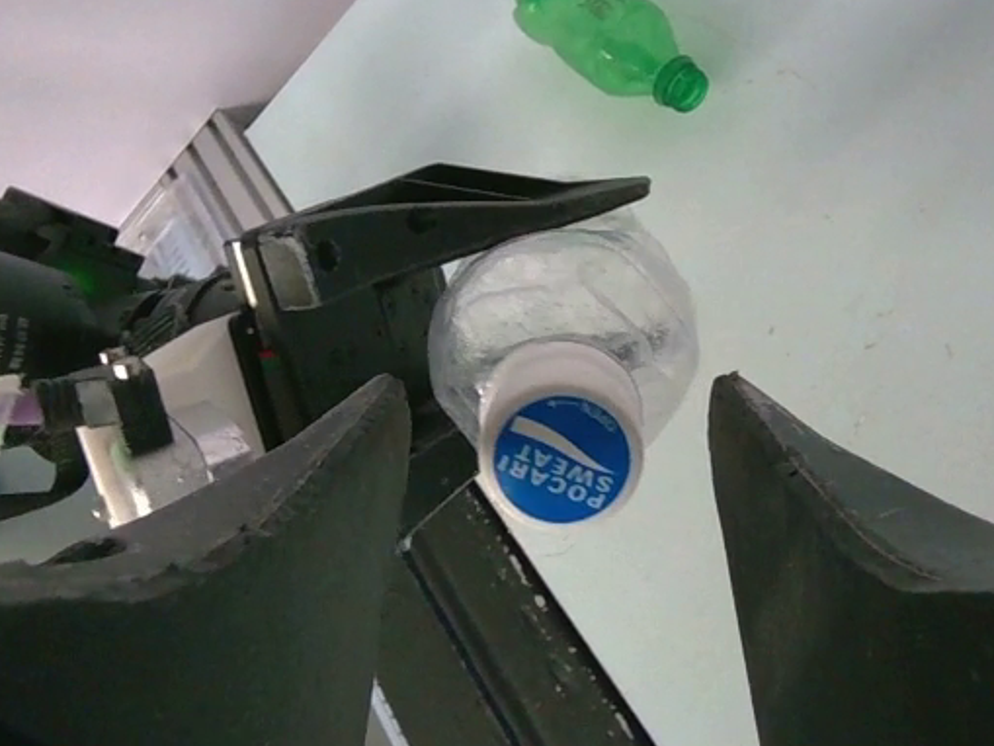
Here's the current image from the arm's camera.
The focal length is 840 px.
If you scatter-plot the objects' pixel coordinates on matplotlib's default y-up axes without inverting them, which of the small green cap at (682, 81) or the white cap at (561, 432) is plotted lower? Answer: the small green cap
If the image is split into two equal columns numbered 0 and 1 from the left, which holds the small green cap at (682, 81), column 0 or column 1? Answer: column 1
To reach the small green cap at (682, 81) from the image centre, should the gripper move away from or towards the image's right edge? Answer: towards
Which statement about distance from the camera is true: the white cap at (561, 432) is nearer or the green bottle at (584, 16) is nearer? Answer: the white cap is nearer
